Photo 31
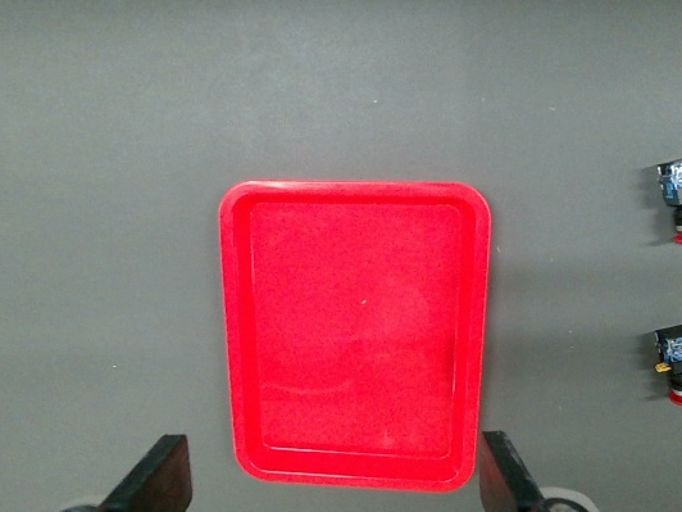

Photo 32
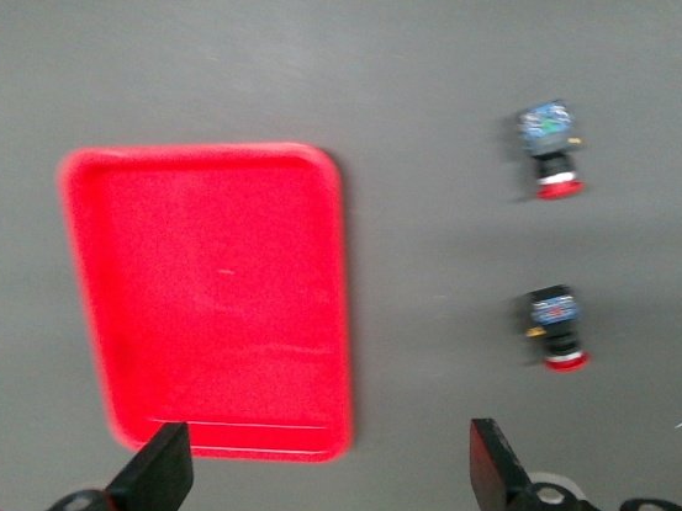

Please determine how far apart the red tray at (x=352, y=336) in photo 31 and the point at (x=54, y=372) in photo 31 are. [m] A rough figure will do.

Roughly 0.36 meters.

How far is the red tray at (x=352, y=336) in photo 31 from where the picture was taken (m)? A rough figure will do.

Its depth is about 0.53 meters.

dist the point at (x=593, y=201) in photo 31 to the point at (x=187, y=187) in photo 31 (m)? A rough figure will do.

Best guess: 0.41 meters.

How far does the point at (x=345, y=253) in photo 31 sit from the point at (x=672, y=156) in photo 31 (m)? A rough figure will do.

Close to 0.33 meters.

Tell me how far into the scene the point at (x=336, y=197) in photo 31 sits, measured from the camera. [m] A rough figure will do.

About 0.50 meters from the camera.

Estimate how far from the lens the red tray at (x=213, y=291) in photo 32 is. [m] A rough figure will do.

Roughly 0.49 meters.

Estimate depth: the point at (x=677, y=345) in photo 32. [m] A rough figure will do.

I'd say 0.43 meters.

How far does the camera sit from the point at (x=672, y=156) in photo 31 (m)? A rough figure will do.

The point at (x=672, y=156) in photo 31 sits about 0.45 meters away.

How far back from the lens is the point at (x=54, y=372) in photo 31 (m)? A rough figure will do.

The depth is 0.59 meters.

